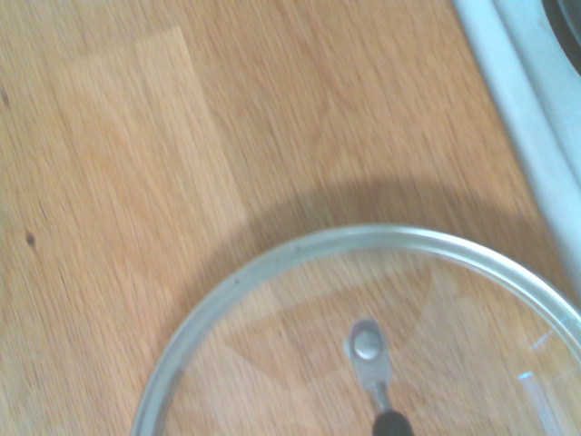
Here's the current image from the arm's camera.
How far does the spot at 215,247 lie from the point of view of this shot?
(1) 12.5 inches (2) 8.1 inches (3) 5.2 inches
2
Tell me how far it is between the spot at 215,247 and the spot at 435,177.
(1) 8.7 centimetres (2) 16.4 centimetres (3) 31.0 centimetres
1
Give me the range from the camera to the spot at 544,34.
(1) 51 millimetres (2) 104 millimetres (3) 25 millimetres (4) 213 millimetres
4
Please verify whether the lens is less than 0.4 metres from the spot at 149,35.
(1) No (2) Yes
2
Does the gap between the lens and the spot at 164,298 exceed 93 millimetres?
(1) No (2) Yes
2
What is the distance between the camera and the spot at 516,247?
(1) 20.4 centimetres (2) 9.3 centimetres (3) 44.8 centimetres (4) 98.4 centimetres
1
